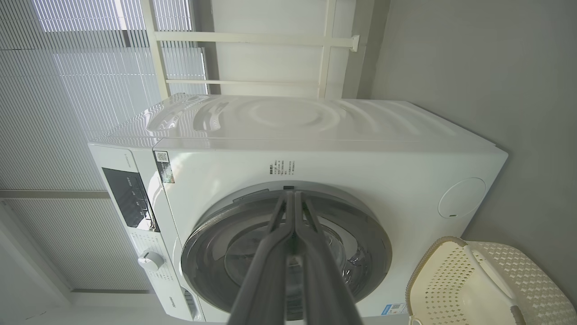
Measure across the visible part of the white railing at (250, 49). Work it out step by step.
Real size: about 90.4 cm
Edges: (150, 49), (356, 49)
Apparent size = 356 - 150 = 206 px
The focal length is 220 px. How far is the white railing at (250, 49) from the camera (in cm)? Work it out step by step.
Depth = focal length * real size / apparent size = 220 * 90.4 / 206 = 96.5 cm
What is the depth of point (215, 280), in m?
0.527
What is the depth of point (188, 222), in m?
0.468
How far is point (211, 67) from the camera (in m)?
1.058
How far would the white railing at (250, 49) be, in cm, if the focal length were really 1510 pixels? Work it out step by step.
Depth = focal length * real size / apparent size = 1510 * 90.4 / 206 = 662.6 cm
